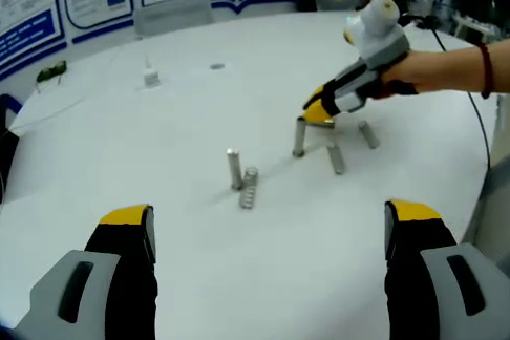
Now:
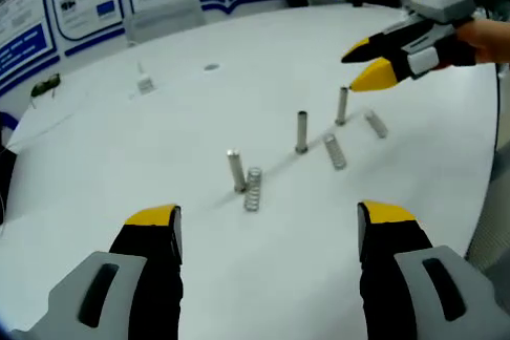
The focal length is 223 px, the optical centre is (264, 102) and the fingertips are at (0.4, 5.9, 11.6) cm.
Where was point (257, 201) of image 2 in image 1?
[252, 199]
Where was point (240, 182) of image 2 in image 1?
[237, 180]
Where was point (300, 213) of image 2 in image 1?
[293, 214]
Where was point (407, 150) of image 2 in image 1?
[402, 161]
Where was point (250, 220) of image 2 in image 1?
[245, 218]
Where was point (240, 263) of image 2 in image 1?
[232, 258]
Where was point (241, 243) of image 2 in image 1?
[234, 239]
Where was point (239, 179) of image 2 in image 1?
[237, 178]
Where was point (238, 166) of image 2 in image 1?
[237, 164]
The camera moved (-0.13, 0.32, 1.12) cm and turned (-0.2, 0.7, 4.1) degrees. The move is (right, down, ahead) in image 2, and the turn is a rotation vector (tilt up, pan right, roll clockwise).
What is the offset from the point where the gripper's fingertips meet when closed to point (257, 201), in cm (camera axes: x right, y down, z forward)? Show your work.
Match in image 1: (252, 199)
Lens distortion: small
Corrected for the turn = (252, 199) rotated by (0.2, -0.7, -4.1) degrees = (256, 199)
Parallax in y = 199 - 201 = -2 px, too small to triangulate
Estimated depth ≈ 21.8 cm
Right of the camera ≈ -0.8 cm
Down from the camera ≈ 10.5 cm
From the fingertips = (right, down, depth) - fingertips = (-0.8, 10.5, 21.8) - (0.4, 5.9, 11.6) = (-1.2, 4.6, 10.2) cm
Would closing now pinch that exact spot? no
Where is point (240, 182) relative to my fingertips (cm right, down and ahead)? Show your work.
Match in image 1: (237, 180)
Lens distortion: small
Corrected for the turn = (237, 180) rotated by (0.2, -0.7, -4.1) degrees = (240, 181)
Parallax in y = 181 - 182 = -1 px, too small to triangulate
Estimated depth ≈ 21.9 cm
Right of the camera ≈ -2.5 cm
Down from the camera ≈ 8.3 cm
From the fingertips = (right, down, depth) - fingertips = (-2.5, 8.3, 21.9) - (0.4, 5.9, 11.6) = (-2.9, 2.4, 10.3) cm
Would closing now pinch that exact spot? no
